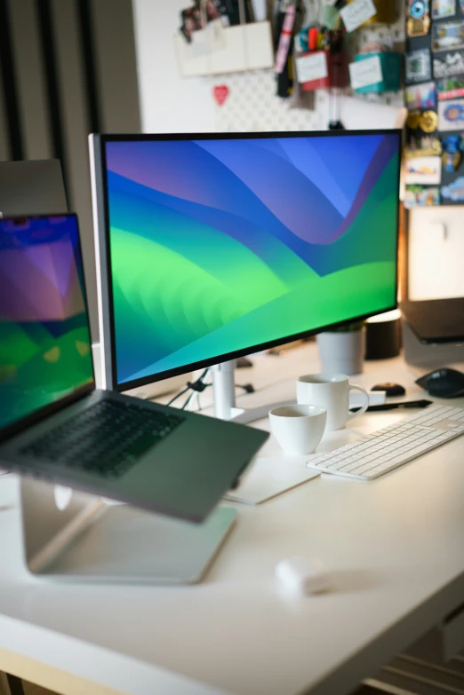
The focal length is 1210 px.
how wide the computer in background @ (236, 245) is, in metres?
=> 0.49 m
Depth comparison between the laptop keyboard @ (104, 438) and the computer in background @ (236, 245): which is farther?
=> the computer in background
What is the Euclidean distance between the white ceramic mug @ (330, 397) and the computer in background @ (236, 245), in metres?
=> 0.29 m
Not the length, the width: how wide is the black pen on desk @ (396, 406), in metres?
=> 0.01 m
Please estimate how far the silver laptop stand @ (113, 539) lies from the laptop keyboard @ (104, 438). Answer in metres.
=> 0.15 m
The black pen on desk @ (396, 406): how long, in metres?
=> 0.14 m
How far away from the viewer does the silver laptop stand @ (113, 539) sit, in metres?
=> 1.57 m
